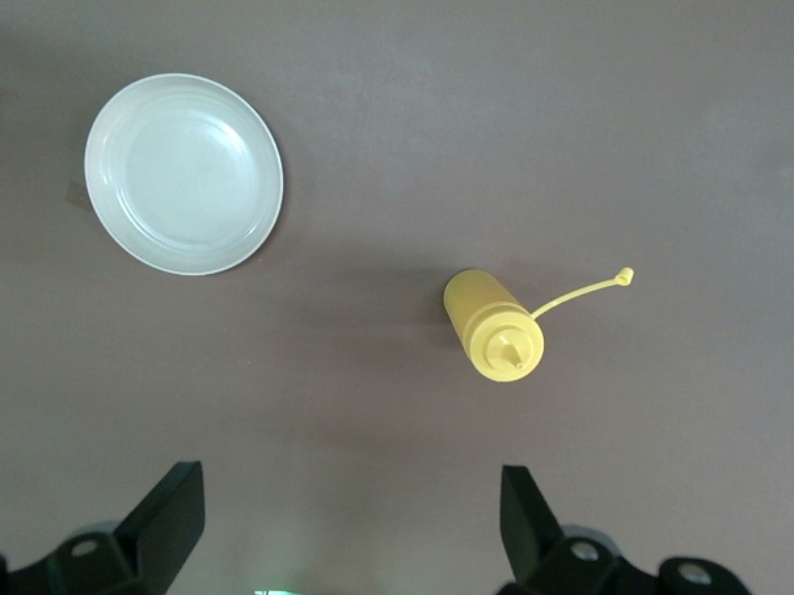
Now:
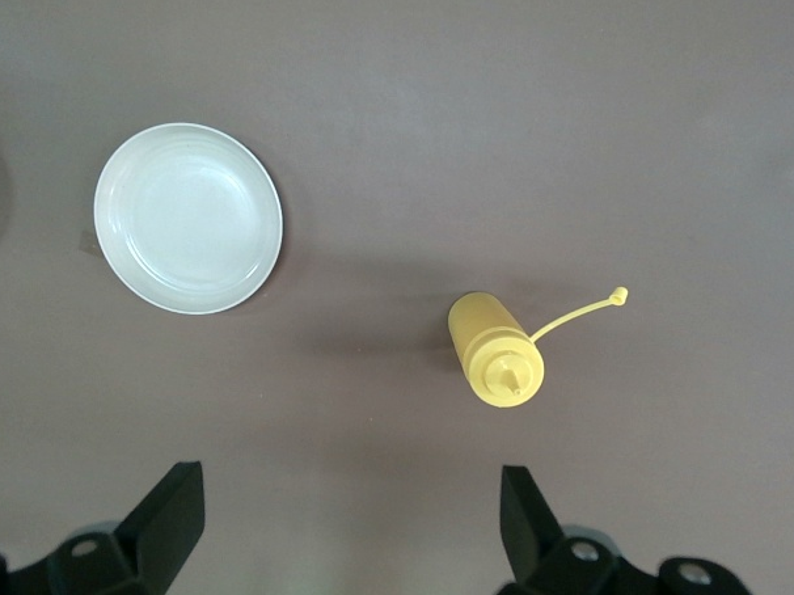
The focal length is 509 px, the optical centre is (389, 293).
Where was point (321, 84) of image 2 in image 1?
[331, 45]
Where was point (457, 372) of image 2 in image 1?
[452, 348]
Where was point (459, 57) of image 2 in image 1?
[473, 27]
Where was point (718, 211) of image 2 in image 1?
[716, 203]
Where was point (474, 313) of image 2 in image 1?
[474, 289]
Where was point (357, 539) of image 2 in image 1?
[338, 511]
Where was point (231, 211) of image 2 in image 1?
[229, 171]
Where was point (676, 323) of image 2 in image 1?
[667, 311]
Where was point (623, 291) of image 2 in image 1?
[628, 271]
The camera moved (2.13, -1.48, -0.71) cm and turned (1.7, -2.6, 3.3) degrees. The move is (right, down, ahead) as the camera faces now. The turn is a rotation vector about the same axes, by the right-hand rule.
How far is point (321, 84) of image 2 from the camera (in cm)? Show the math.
Match in image 1: (331, 45)
Lens distortion: small
With the camera's turn undone = (331, 45) rotated by (-1.7, 2.6, -3.3) degrees = (341, 68)
Parallax in x = 341 - 321 = 20 px
Pixels from centre = 341 - 389 = -48 px
Depth = (focal length * move right - pixels from centre * move ahead) / parallax = (509 * 2.13 - (-48) * (-0.71)) / 20 = (1084.17 - 34.08) / 20 = 1050.09 / 20 = 52.5 cm
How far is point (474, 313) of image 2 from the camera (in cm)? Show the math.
Match in image 1: (474, 289)
Lens distortion: small
With the camera's turn undone = (474, 289) rotated by (-1.7, 2.6, -3.3) degrees = (498, 299)
Parallax in x = 498 - 474 = 24 px
Pixels from centre = 498 - 389 = 109 px
Depth = (focal length * move right - pixels from centre * move ahead) / parallax = (509 * 2.13 - 109 * (-0.71)) / 24 = (1084.17 - (-77.39)) / 24 = 1161.56 / 24 = 48.4 cm
